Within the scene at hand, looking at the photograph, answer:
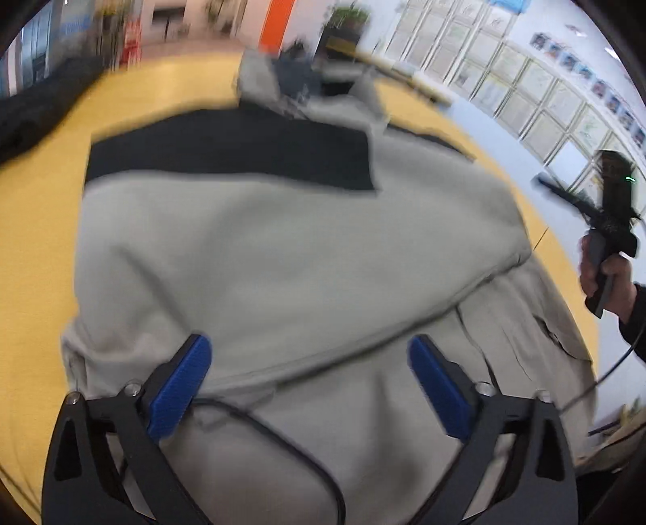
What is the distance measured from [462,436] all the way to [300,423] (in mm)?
81

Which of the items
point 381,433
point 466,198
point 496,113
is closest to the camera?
point 381,433

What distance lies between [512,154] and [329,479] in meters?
2.078

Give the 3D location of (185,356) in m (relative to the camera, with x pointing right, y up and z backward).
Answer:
(-0.048, -0.034, -0.083)

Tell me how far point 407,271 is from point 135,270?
184 mm

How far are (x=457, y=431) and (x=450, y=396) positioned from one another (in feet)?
0.045

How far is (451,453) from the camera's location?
111mm

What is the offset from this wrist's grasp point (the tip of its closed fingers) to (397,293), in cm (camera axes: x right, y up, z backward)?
(6.0, 1.7, -3.7)

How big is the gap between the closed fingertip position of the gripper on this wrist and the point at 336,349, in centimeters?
1.8

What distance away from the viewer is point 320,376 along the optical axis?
128 mm

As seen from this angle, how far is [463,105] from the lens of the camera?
142.7 centimetres

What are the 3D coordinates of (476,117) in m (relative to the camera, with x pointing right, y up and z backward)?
(1.286, 1.180, -1.379)

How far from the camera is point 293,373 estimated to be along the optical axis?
12.2cm

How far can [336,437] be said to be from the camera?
0.110 metres

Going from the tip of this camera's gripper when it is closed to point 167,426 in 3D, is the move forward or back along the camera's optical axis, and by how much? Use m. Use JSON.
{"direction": "back", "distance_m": 0.070}

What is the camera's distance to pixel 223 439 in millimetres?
94

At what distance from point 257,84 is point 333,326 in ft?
0.865

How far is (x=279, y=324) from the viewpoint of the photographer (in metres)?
0.135

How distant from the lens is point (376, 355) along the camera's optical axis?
14.5cm

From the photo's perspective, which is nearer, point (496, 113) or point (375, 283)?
point (375, 283)

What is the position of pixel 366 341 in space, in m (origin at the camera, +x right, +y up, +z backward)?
(0.032, -0.044, -0.143)

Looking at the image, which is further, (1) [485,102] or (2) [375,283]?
(1) [485,102]

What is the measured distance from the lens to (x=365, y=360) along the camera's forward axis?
0.141m

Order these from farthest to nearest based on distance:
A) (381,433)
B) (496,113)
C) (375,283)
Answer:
(496,113)
(375,283)
(381,433)

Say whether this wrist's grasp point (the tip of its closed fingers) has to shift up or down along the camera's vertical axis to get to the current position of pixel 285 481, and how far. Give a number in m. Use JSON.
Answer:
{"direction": "down", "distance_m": 0.069}

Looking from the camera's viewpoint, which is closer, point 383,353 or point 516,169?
point 383,353

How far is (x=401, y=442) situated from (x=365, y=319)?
82 millimetres
